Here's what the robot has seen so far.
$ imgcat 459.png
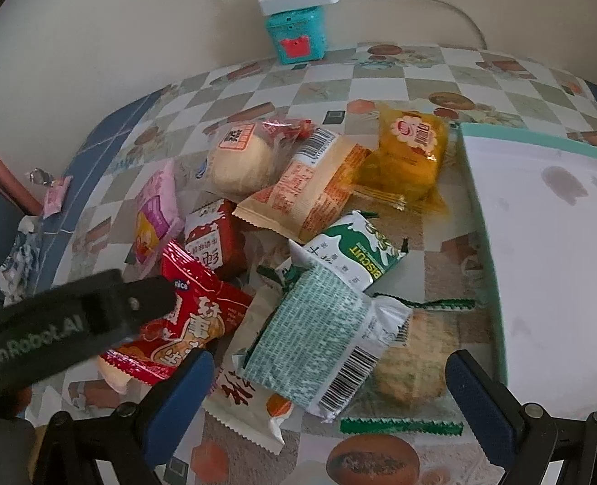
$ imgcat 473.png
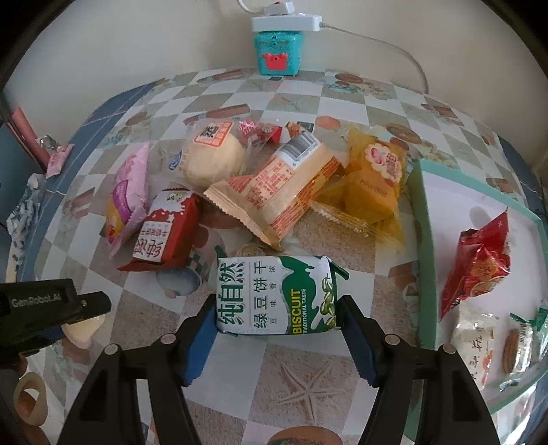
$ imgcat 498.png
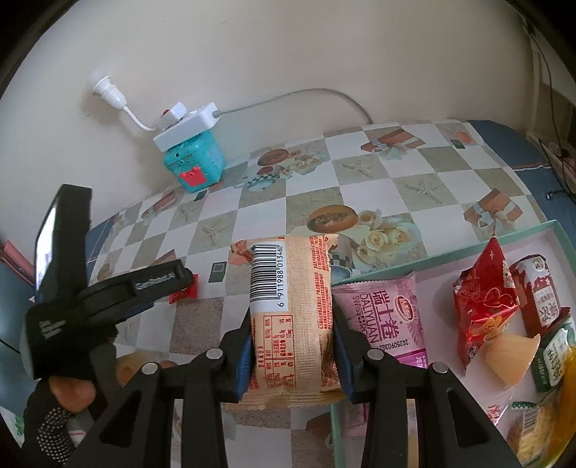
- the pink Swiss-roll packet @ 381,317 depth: 4.8 inches
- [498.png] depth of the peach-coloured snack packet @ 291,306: 3.8 inches
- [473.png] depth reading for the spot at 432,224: 6.0 inches
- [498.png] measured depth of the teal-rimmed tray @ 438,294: 5.9 inches
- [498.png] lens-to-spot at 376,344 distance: 4.5 inches
